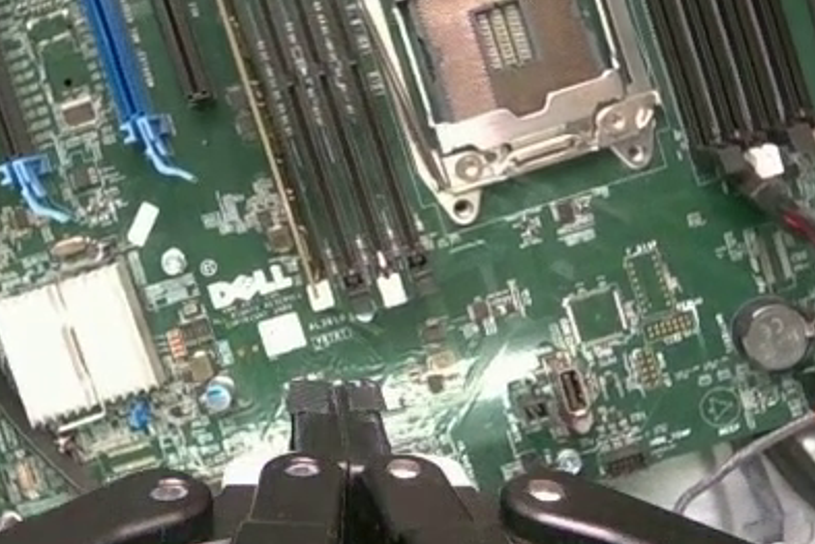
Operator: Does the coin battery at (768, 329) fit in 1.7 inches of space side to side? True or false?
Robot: True.
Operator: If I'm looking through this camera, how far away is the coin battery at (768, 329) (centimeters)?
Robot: It's 24.9 centimeters away.
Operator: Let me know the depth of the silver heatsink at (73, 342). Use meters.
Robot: The depth is 0.257 meters.
